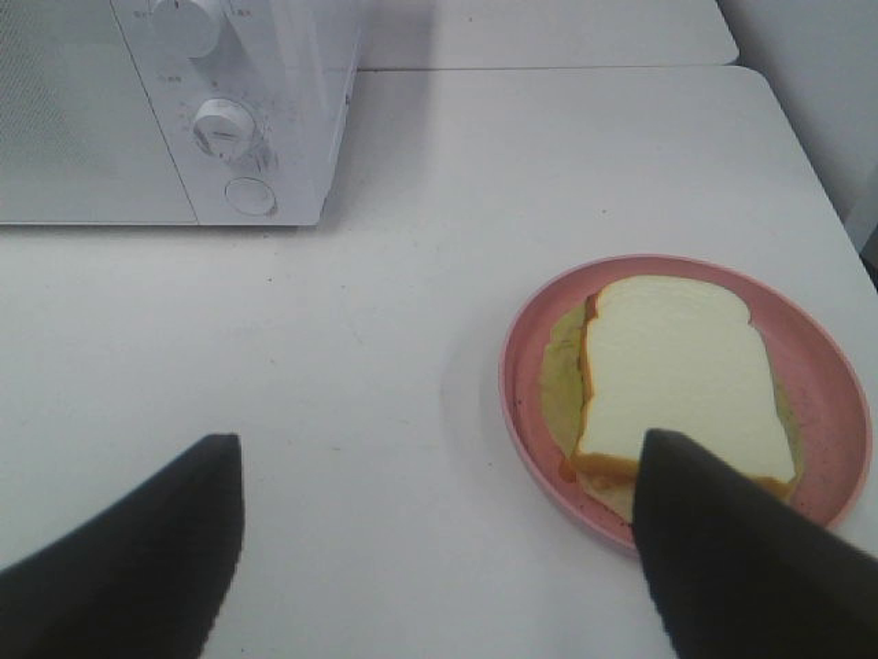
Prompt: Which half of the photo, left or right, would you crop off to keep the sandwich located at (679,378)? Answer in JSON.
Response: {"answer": "left"}

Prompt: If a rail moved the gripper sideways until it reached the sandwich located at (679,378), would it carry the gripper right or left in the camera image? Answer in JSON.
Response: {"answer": "right"}

